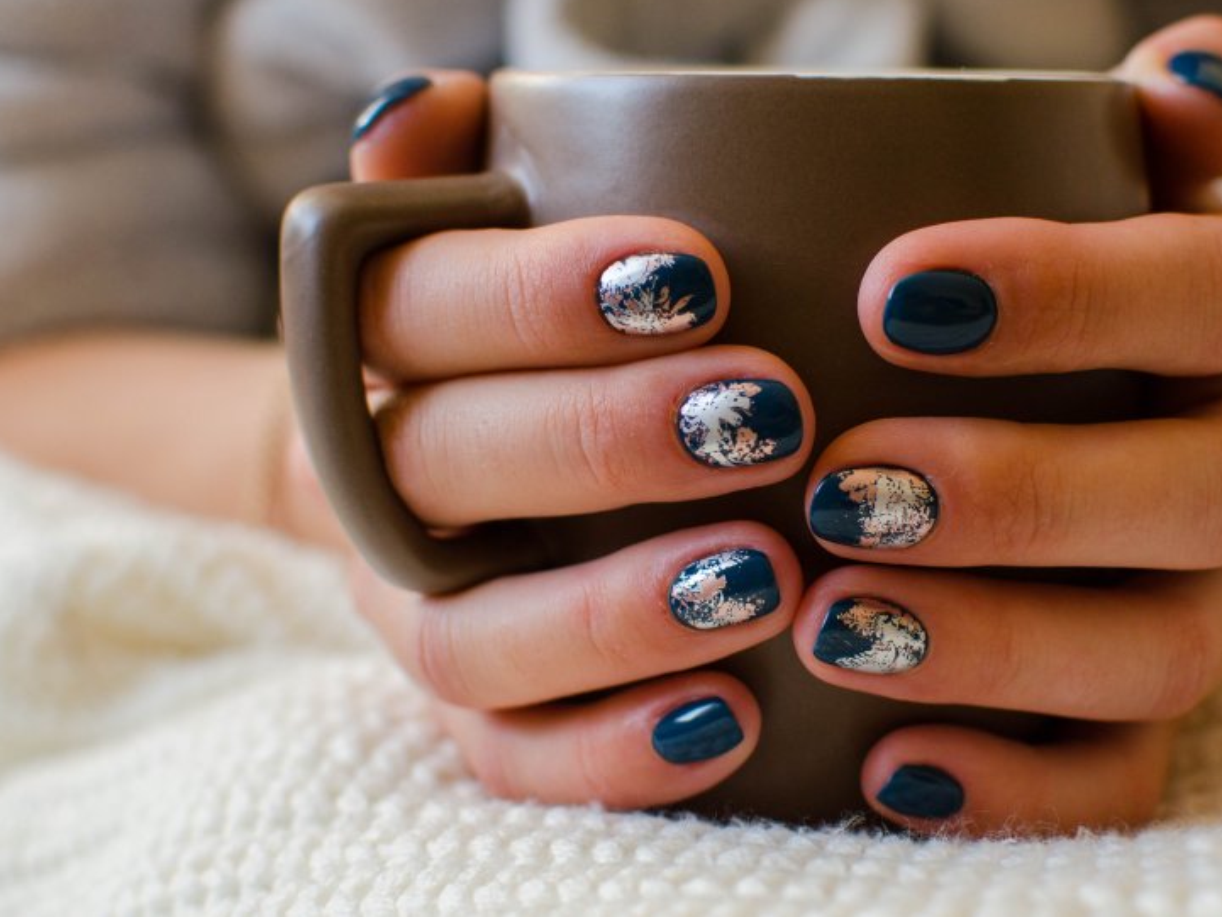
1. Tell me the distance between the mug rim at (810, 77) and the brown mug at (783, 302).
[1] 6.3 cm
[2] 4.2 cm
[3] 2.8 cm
3
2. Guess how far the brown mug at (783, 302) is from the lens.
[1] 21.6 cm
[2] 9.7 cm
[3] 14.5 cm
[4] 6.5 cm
1
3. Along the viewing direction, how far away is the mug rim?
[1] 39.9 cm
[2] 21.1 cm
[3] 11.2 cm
2
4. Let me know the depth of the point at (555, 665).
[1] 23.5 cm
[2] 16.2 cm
1
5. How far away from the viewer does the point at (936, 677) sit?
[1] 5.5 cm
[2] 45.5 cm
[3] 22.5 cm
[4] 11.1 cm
3
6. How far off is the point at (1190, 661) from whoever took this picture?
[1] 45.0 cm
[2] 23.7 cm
2
